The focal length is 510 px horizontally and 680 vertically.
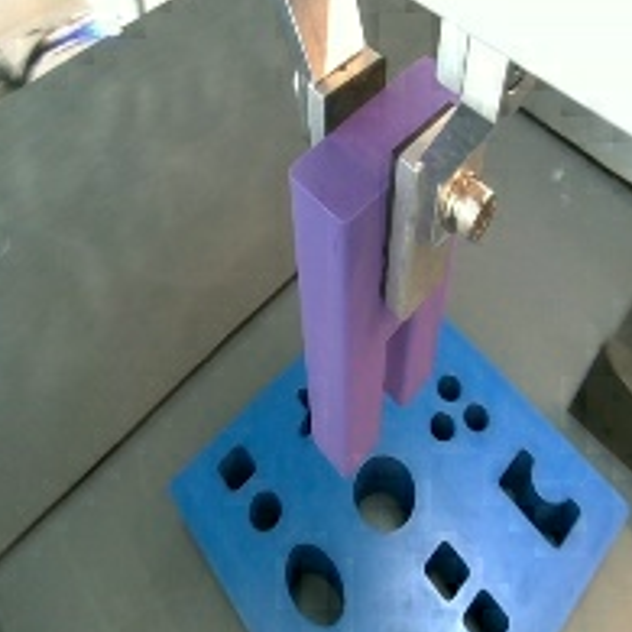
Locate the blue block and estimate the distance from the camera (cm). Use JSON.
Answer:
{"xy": [429, 585], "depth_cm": 31.7}

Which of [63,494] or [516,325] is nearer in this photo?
[63,494]

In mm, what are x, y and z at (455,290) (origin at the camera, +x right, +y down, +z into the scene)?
(137, -19, 494)

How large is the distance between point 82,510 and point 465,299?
0.364 m

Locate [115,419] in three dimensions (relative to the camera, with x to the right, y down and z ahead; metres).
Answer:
(-0.161, 0.063, 0.414)

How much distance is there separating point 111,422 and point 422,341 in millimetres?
306

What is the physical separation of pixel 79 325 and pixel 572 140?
1.754 ft

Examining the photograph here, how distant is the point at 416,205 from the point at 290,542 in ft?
0.841

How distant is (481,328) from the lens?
1.543 ft

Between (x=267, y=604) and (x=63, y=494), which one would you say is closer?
(x=267, y=604)

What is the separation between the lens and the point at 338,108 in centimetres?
13.7

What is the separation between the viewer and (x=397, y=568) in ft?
1.061

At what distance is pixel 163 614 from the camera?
1.206 ft

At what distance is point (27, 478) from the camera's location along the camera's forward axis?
37.9cm

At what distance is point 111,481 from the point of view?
41.9cm

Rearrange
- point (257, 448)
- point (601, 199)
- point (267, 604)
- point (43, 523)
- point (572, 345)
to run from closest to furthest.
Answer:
1. point (267, 604)
2. point (257, 448)
3. point (43, 523)
4. point (572, 345)
5. point (601, 199)

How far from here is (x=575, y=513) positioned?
1.113ft

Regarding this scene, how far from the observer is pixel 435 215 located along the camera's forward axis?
122mm
